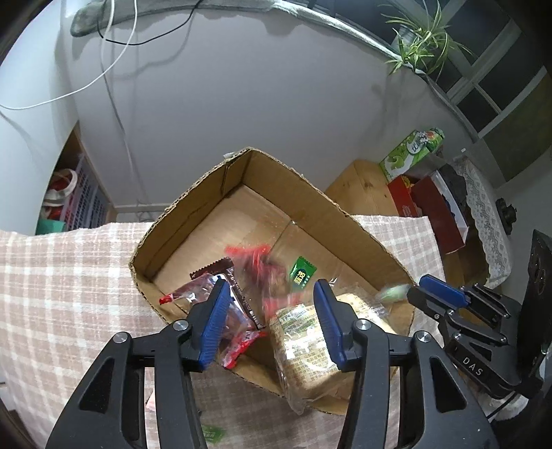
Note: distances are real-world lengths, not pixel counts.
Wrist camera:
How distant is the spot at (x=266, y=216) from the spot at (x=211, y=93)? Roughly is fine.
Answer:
Around 39 centimetres
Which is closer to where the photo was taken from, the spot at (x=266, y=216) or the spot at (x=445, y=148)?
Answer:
The spot at (x=266, y=216)
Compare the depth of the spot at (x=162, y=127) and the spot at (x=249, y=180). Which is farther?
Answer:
The spot at (x=162, y=127)
